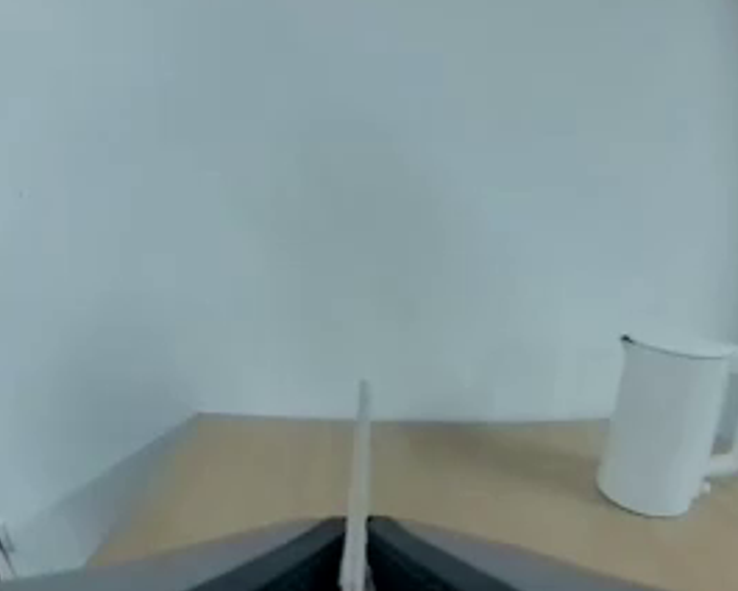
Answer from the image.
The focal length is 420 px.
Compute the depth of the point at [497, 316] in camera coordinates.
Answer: About 72.3cm
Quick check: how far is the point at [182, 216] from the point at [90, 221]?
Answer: About 17.5cm
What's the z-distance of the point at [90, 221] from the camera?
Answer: About 65.0cm
